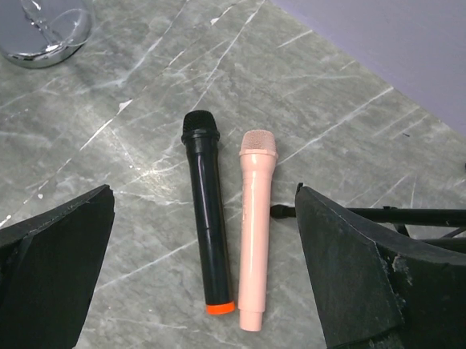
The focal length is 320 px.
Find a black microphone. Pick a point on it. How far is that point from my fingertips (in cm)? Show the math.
Where the fingertips would meet: pixel (204, 194), depth ≈ 14.9 cm
Black microphone: pixel (201, 136), depth ≈ 38.7 cm
Forward = object depth - fingertip depth = 38.7 - 14.9 = 23.8 cm
Right of the fingertips ≈ -1.1 cm
Down from the fingertips ≈ -4.1 cm
Total distance = √(forward² + right² + down²) = √(23.8² + (-1.1)² + (-4.1)²) = 24.2 cm
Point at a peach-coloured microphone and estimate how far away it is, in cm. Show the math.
Position in the image: (258, 154)
Opposite edges: (257, 331), (259, 130)
Size in pixels = √((259 - 257)² + (331 - 130)²) = 201 px
Actual size ≈ 23.2 cm
Distance = focal length × actual size / size in pixels = 320 × 23.2 / 201 = 36.9 cm
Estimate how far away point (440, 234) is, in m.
0.41
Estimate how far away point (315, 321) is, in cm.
37.3
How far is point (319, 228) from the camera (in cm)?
11.5
